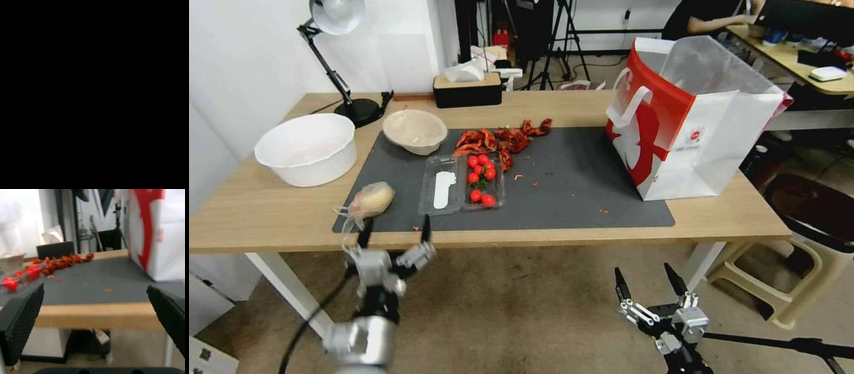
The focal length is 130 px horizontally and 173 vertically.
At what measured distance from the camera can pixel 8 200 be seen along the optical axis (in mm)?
864

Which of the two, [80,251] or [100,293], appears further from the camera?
[80,251]

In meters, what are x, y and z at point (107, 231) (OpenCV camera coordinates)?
(0.314, -0.825, 2.768)

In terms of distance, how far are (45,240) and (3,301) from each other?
22.44 inches

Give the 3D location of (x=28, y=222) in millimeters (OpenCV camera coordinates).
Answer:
(-438, -305, 830)

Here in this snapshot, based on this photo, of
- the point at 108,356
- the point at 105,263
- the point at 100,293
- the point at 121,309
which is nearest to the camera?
the point at 121,309

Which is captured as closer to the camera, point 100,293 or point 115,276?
point 100,293

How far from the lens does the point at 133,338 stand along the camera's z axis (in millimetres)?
1338

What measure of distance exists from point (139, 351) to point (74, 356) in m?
0.607

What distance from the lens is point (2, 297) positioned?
0.324 metres

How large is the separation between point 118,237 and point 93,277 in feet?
6.315

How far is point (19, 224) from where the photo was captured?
0.891m

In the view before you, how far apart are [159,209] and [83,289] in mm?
206

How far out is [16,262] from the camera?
1.818ft

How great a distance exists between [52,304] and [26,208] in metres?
0.828

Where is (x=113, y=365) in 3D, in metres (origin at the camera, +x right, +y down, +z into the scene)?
(0.183, 0.546, 1.097)

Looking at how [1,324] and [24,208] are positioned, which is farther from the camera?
[24,208]

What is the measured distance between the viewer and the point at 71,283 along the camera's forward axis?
0.362 meters

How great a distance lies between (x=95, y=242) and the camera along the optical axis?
2.679 m

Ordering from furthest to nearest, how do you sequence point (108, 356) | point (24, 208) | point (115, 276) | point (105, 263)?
point (108, 356), point (24, 208), point (105, 263), point (115, 276)

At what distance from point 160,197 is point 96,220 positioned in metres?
2.693

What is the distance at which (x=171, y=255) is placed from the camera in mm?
277

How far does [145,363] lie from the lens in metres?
1.083
